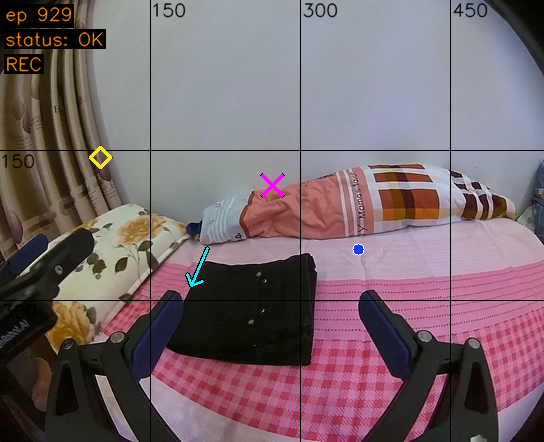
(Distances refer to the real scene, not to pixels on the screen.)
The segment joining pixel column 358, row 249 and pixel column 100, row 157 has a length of 114 centimetres.
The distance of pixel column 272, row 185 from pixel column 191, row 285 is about 40 centimetres.
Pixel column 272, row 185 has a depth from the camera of 67 centimetres.
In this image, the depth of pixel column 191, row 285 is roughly 45 centimetres.
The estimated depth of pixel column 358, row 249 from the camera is 45 centimetres.
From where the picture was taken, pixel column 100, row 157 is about 72 centimetres away.
